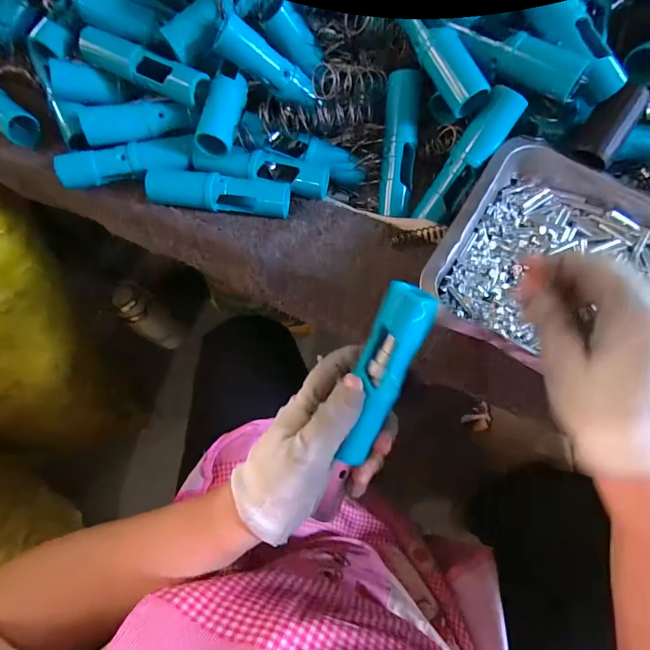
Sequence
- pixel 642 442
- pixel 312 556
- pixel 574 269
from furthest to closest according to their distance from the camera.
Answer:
1. pixel 312 556
2. pixel 574 269
3. pixel 642 442

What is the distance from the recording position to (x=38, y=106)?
0.376m

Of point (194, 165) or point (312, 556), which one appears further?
point (312, 556)

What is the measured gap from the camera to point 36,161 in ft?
1.226

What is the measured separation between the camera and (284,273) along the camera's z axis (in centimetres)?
34.3

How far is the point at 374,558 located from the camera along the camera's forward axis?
44.2 cm

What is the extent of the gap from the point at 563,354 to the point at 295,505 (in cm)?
17.1

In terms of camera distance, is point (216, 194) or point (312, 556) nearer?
point (216, 194)

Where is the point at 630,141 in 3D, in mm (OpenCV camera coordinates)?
(273, -164, 353)

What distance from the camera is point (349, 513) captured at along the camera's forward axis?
49.7cm

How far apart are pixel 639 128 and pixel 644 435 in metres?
0.312

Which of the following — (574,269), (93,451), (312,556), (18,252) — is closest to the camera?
(574,269)

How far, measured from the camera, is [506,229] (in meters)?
0.322

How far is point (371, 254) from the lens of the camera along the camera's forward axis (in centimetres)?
33.6

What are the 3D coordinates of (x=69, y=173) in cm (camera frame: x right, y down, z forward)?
(-22.0, -13.1, 34.0)

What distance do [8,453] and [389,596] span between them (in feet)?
2.146

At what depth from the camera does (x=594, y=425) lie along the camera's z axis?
195mm

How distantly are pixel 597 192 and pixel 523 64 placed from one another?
0.119 metres

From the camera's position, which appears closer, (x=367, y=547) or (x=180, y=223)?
(x=180, y=223)

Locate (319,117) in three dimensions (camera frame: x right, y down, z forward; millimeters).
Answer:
(-5, -189, 360)

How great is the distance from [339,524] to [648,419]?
0.390 m

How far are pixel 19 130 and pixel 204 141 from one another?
188 millimetres

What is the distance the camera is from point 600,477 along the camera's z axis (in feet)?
0.663
